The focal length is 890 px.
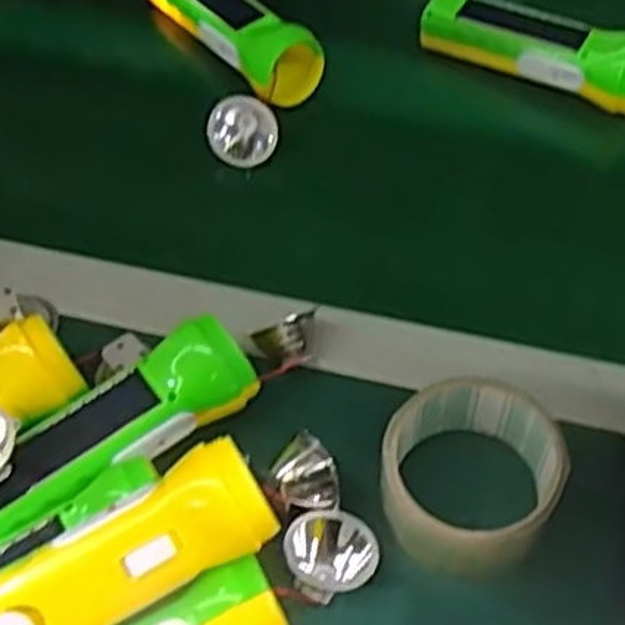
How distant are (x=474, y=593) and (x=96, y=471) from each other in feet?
0.63

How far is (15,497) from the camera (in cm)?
43.3

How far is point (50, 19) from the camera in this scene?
895 millimetres

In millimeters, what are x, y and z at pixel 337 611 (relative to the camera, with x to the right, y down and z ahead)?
(12, 144, 422)

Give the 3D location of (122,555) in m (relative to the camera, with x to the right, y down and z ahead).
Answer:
(-0.078, 0.100, 0.370)

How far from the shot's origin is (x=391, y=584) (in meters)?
0.43

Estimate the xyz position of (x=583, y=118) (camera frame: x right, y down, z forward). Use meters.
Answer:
(0.197, -0.141, 0.636)

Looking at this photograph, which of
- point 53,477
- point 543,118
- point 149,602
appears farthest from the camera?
point 543,118

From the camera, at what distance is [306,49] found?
1.992 ft

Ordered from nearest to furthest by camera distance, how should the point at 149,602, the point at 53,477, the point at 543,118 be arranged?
the point at 149,602 → the point at 53,477 → the point at 543,118

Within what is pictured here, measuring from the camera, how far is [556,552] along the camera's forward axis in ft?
1.42

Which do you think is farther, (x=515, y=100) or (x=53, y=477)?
(x=515, y=100)

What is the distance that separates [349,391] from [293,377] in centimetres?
3.1

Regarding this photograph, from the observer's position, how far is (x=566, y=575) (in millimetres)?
427

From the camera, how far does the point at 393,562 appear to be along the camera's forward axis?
1.416ft

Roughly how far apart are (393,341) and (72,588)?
0.22 meters

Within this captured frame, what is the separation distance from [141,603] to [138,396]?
114 mm

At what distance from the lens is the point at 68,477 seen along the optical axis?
0.43 meters

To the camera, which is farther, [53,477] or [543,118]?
[543,118]

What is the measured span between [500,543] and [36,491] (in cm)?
22.0

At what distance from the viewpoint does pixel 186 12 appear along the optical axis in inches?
25.49

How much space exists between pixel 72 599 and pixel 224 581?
6.4 cm

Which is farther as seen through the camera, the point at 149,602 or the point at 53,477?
the point at 53,477
